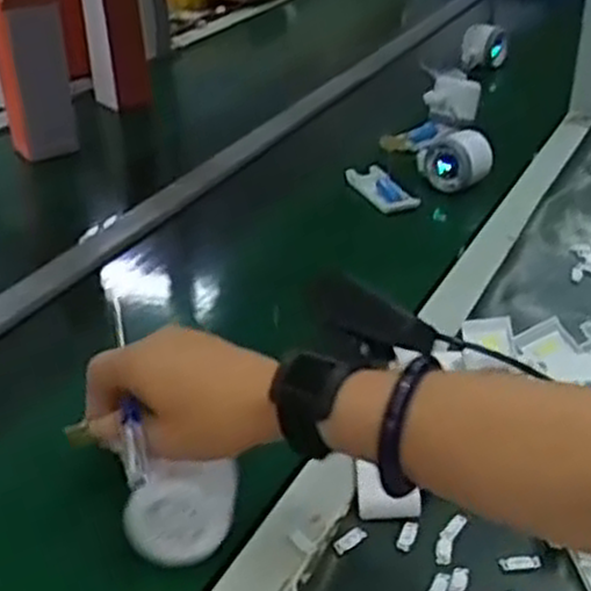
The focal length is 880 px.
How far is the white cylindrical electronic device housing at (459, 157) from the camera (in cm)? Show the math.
Edges: (424, 179), (488, 140)
Real size ≈ 8.3 cm
Apparent size = √((488 - 424)² + (179 - 140)²) = 75 px
Depth = focal length · real size / apparent size = 880 · 8.3 / 75 = 97.4 cm
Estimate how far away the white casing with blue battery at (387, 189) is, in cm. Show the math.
Edges: (349, 168), (403, 212)
Real size ≈ 7.6 cm
Apparent size = √((403 - 349)² + (212 - 168)²) = 70 px
Depth = focal length · real size / apparent size = 880 · 7.6 / 70 = 95.5 cm
